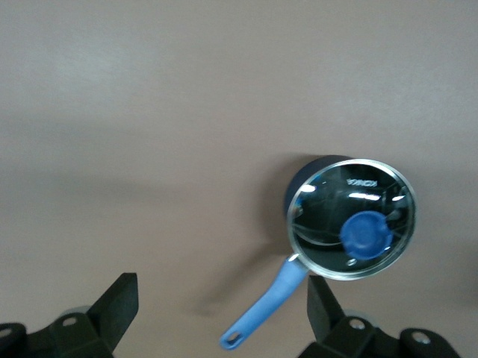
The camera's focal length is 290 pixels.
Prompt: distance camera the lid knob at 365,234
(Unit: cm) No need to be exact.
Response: 34cm

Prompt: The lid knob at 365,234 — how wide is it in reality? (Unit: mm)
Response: 57mm

